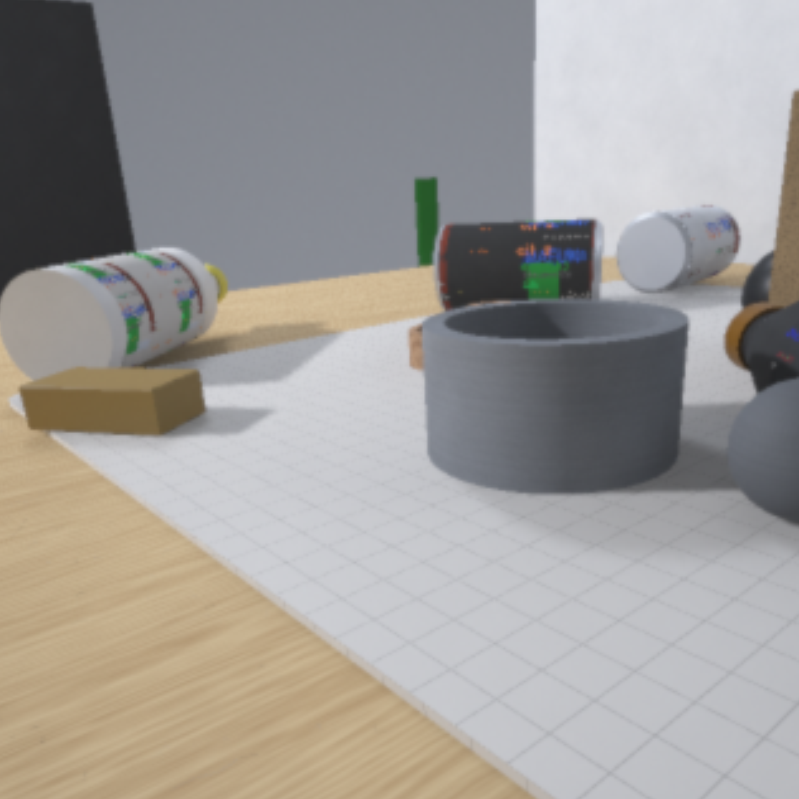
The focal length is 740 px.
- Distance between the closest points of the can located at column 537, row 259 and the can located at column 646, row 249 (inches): 2
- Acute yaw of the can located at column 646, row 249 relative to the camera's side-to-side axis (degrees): 48
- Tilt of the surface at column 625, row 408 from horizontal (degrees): 90
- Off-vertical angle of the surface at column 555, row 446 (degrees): 0
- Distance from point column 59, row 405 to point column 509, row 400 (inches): 8
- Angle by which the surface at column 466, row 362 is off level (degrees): 90
